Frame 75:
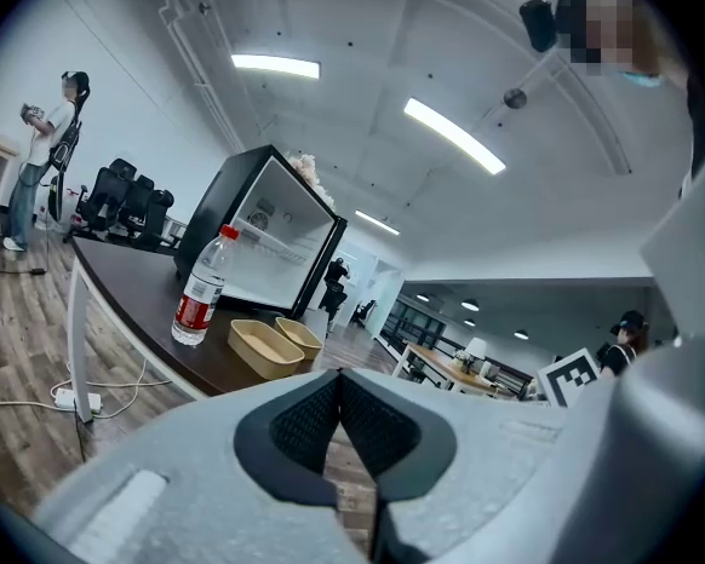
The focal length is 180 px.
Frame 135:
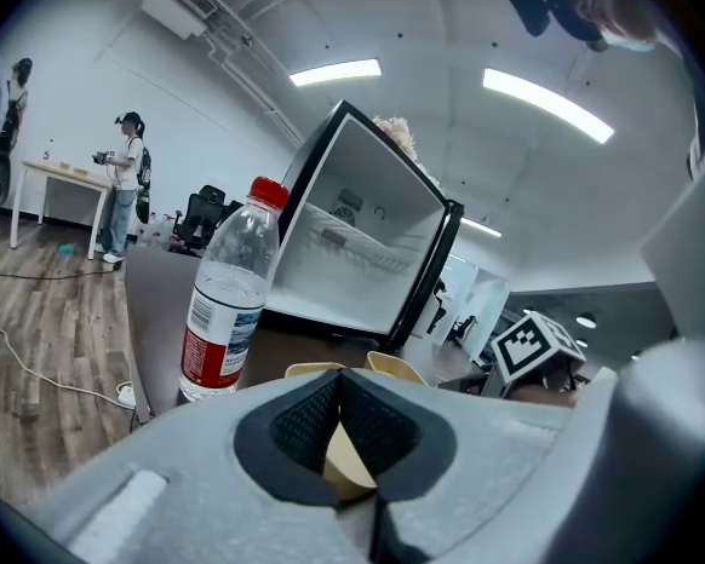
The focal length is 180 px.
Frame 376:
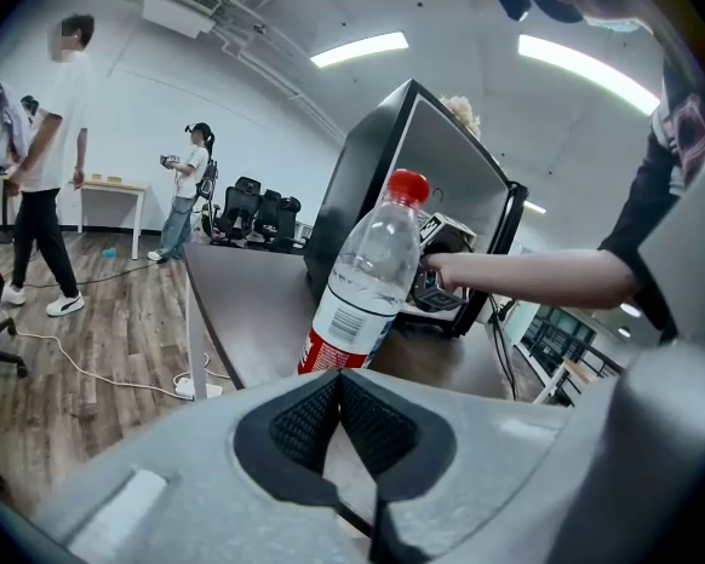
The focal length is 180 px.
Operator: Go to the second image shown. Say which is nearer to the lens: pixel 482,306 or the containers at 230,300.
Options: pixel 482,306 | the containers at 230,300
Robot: the containers at 230,300
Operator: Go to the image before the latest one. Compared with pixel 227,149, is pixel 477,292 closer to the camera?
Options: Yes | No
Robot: No
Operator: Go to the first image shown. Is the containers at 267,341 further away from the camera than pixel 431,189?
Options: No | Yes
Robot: No
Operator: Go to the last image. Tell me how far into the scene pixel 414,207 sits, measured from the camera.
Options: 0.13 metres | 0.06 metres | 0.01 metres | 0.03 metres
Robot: 0.13 metres
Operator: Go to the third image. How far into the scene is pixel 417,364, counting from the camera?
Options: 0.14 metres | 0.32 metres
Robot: 0.32 metres
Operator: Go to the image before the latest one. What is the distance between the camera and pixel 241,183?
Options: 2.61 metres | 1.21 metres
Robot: 2.61 metres
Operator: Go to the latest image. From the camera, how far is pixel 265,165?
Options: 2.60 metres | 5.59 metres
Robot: 2.60 metres
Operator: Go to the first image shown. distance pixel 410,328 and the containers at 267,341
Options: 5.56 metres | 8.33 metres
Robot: 5.56 metres
